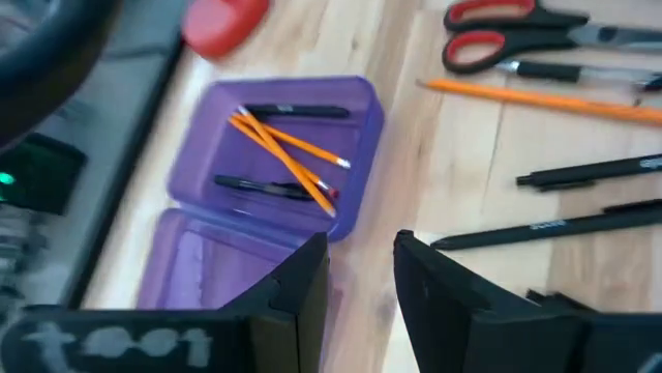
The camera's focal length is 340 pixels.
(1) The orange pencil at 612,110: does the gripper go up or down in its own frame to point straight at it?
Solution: It's up in the gripper's frame.
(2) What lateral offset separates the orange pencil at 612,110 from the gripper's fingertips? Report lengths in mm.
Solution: 165 mm to the right, more or less.
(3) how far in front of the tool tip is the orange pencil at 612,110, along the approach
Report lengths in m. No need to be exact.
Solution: Estimated 0.12 m.
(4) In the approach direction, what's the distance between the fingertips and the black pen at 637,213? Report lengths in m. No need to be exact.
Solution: Still 0.07 m.
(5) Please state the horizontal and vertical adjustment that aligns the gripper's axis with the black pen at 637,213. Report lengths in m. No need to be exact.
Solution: In the tool frame, pointing the fingers straight at the black pen at 637,213 calls for a shift of 0.16 m to the right and 0.02 m down.
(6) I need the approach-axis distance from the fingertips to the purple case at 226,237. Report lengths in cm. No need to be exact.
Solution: About 19 cm.
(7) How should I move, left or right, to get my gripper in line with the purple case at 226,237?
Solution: Left!
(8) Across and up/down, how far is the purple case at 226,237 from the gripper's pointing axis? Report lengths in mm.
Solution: It's 112 mm to the left and 96 mm down.
